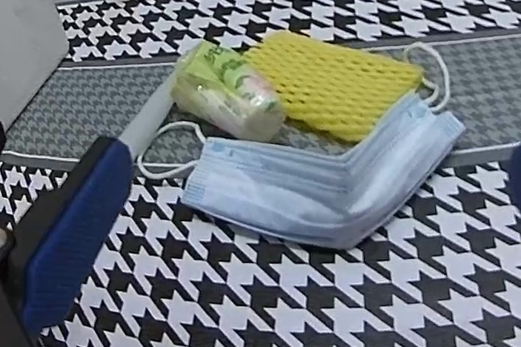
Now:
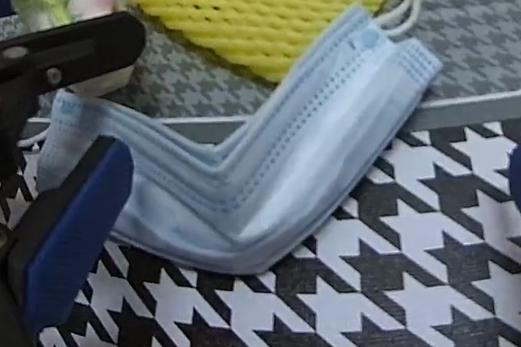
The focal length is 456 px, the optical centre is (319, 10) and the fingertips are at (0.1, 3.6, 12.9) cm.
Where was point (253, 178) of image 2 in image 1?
[359, 178]
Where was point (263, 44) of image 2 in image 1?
[342, 116]
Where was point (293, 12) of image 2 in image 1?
[360, 96]
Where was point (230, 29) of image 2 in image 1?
[318, 107]
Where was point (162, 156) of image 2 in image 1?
[299, 167]
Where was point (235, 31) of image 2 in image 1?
[322, 109]
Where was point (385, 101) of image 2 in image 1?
[431, 145]
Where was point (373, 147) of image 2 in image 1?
[423, 172]
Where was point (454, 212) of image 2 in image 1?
[471, 212]
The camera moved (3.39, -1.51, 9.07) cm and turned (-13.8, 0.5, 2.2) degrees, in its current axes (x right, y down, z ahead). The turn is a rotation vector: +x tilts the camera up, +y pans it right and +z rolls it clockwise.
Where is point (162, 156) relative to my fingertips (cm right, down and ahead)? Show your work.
Same point in image 1: (299, 167)
Lens distortion: too large to triangulate
Estimated depth ≈ 11.1 cm
Right of the camera ≈ -4.1 cm
Down from the camera ≈ 3.9 cm
Offset = (right, down, depth) − fingertips = (-4.1, 3.9, 11.1) − (0.1, 3.6, 12.9) = (-4.2, 0.3, -1.8) cm
Would the fingertips close on that exact spot? maybe
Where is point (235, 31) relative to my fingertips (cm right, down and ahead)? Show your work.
Same point in image 1: (322, 109)
Lens distortion: small
Without the rotation = (322, 109) rotated by (13.8, -0.5, -2.2) degrees = (320, -2)
Shift in x = 320 − 235 = 85 px
Pixels from centre = 320 − 319 = 1 px
Depth = (focal length × move right − pixels from centre × move ahead) ÷ shift = (456 × 3.39 − 1 × 9.07) ÷ 85 = (1545.84 − 9.07) ÷ 85 = 1536.77 ÷ 85 = 18.1 cm
Right of the camera = (x − centre x) × depth ÷ focal length = (235 − 319) × 18.1 ÷ 456 = -3.3 cm
Down from the camera = (y − centre y) × depth ÷ focal length = (31 − 10) × 18.1 ÷ 456 = 0.8 cm
Offset = (right, down, depth) − fingertips = (-3.3, 0.8, 18.1) − (0.1, 3.6, 12.9) = (-3.4, -2.8, 5.2) cm
Would the fingertips close on that exact spot? no
